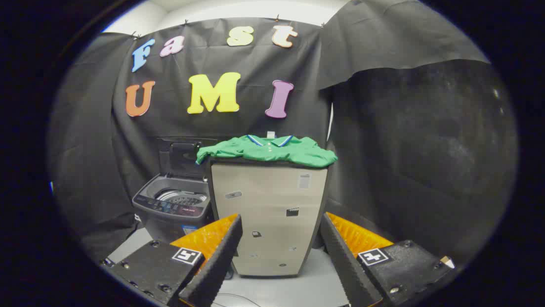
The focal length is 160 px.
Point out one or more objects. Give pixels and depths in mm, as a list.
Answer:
- tall beige cabinet [271,216]: 482 mm
- washing machine [174,206]: 493 mm
- green shirt [268,150]: 492 mm

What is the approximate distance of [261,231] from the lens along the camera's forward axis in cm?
49.5

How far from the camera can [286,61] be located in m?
0.942

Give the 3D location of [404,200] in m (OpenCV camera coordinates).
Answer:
(0.500, 0.209, 0.424)

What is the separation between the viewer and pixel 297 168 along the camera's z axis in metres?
0.449

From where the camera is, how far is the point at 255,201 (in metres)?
0.461

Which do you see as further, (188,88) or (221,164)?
(188,88)

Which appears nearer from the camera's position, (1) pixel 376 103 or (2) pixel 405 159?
(2) pixel 405 159

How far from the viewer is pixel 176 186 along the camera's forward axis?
73.0 centimetres

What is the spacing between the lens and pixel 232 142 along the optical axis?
591mm

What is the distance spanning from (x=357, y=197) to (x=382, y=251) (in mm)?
795

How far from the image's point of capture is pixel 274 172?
443mm

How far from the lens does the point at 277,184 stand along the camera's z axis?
0.454 m

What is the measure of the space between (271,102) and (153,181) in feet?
3.000

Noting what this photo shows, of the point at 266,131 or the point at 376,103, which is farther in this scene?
the point at 266,131

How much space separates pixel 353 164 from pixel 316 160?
0.459 meters

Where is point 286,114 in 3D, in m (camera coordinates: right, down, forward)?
(0.093, -0.309, 1.068)

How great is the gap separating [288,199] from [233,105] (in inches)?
31.35
